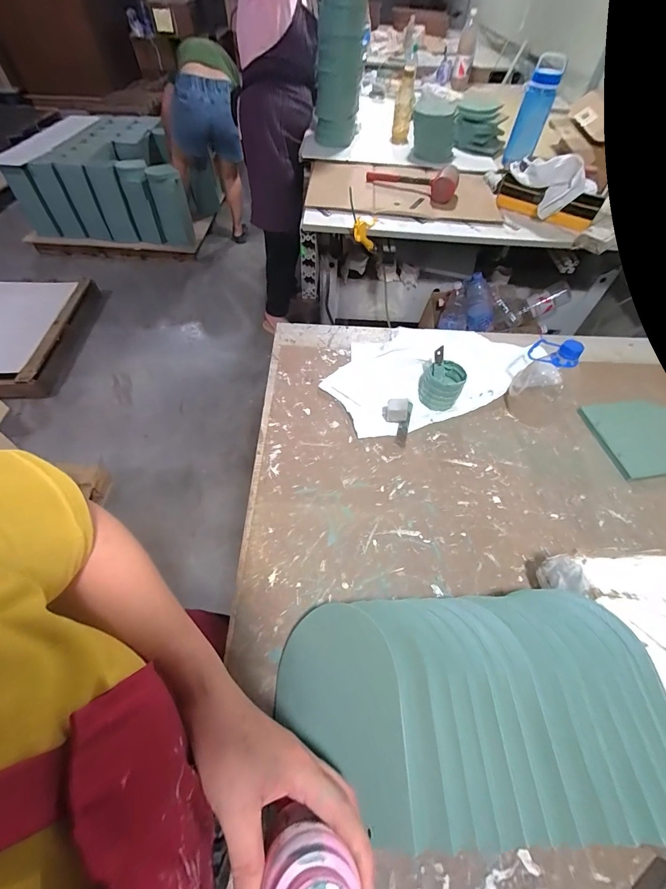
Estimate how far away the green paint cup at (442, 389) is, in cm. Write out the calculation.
Opposite edges: (443, 360), (443, 412)
Actual size ~ 8.9 cm
Size in the image = 412 - 360 = 52 px
Focal length ~ 350 px
Distance from the camera = focal length * actual size / size in the image = 350 * 8.9 / 52 = 59.9 cm
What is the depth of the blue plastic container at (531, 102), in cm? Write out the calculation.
Opposite edges: (554, 52), (515, 162)
Actual size ~ 41.5 cm
Size in the image = sqrt((554 - 515)**2 + (162 - 52)**2) = 117 px
Distance from the camera = focal length * actual size / size in the image = 350 * 41.5 / 117 = 124.1 cm
